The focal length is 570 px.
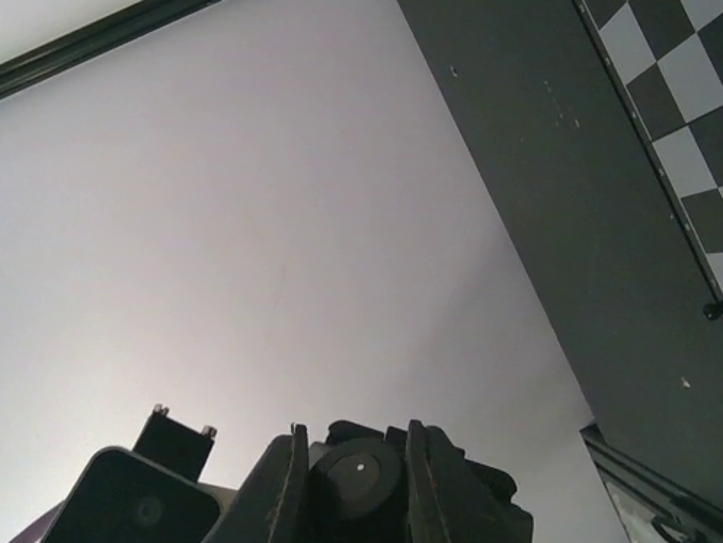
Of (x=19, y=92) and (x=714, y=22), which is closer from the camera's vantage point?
(x=714, y=22)

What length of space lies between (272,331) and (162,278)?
0.163 meters

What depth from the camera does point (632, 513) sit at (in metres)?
0.655

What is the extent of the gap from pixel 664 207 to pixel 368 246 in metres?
0.439

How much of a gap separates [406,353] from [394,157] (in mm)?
254

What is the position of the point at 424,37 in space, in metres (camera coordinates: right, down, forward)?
(0.072, -0.270, 0.652)

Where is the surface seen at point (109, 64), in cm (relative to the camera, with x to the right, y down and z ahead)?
(-34.5, -28.4, 75.9)

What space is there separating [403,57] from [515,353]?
1.357 feet

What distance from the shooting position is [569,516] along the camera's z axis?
72.8 centimetres

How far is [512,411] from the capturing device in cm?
73.3

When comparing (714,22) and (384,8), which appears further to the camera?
(384,8)

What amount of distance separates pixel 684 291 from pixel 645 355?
4.52 inches

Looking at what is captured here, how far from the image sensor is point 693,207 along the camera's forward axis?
288mm

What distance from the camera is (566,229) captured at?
1.636 ft

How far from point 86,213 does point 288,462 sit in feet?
2.521

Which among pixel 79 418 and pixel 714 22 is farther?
pixel 79 418

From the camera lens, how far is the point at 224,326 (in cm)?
74.3

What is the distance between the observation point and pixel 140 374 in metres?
0.738

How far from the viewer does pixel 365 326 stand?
0.741m

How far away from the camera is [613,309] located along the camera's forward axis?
477 millimetres

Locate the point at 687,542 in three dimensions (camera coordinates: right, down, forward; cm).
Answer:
(28.0, 23.3, 49.9)
